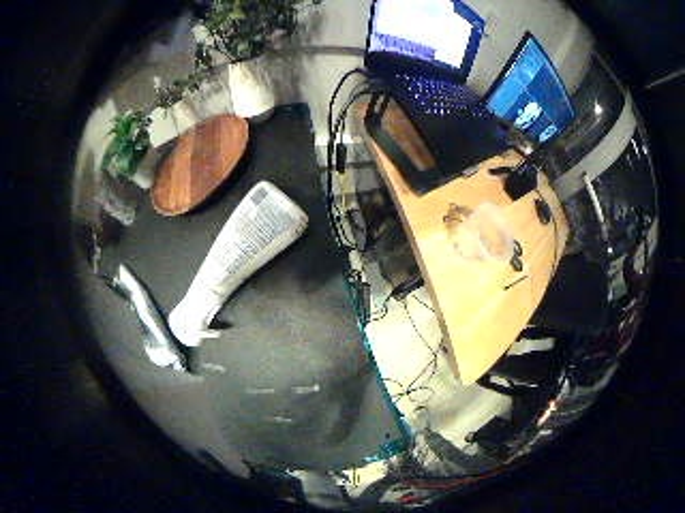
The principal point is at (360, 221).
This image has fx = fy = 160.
Need to know the nearer one: pixel <420, 334> or pixel <439, 317>.
pixel <439, 317>
I need the actual distance from pixel <270, 120> to pixel <439, 317>, not the on-screen one. [millimetres]
564
Work out how far pixel <459, 107> is from the camera's viewpoint. [millimetres]
259
Roughly how much farther back than pixel <270, 120> is pixel <422, 358>, in millimetres?
504
Find the distance between pixel <465, 334> and the camera. [millimetres]
222
Say the depth of pixel <446, 343>. [millimetres]
226
Quick check: how far is pixel <459, 107> from pixel <420, 334>, in millimetres?
1203
